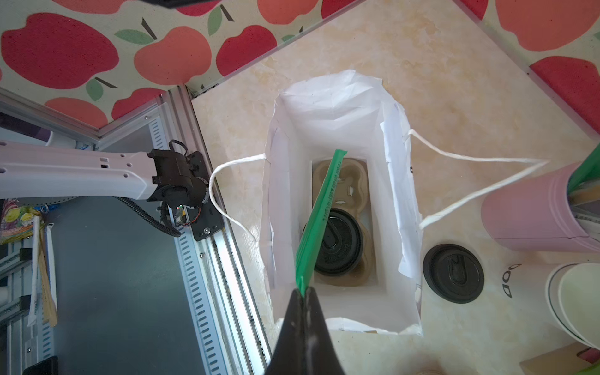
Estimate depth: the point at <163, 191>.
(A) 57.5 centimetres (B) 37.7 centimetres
B
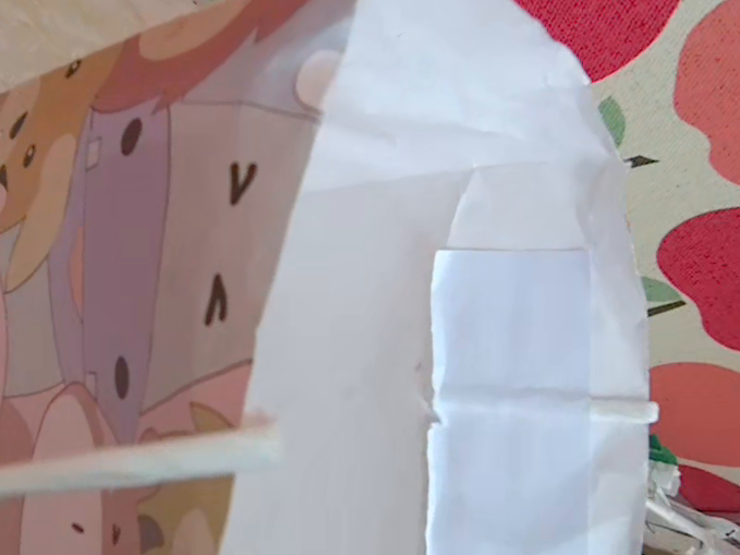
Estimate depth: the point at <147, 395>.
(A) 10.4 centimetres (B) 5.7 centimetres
A
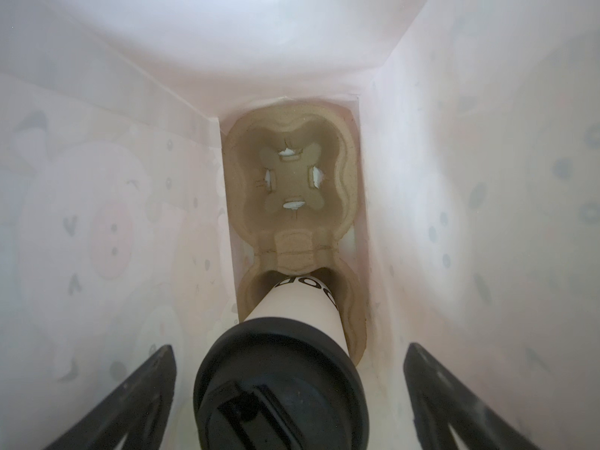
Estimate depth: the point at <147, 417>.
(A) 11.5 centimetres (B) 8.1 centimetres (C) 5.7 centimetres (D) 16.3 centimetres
B
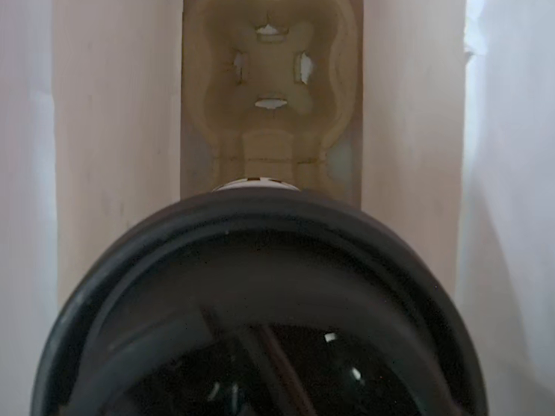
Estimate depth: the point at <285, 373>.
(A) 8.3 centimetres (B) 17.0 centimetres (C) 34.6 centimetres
A
